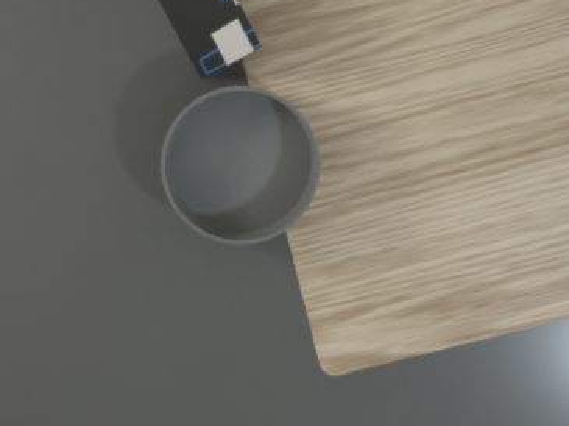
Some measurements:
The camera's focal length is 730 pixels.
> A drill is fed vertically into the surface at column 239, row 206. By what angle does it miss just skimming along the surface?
90 deg.
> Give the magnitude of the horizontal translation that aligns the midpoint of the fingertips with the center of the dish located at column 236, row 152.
0.023 metres.
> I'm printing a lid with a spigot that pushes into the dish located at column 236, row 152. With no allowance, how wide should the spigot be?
0.100 metres.
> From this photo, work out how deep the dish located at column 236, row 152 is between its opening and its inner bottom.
0.022 metres.
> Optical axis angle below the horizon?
78 deg.
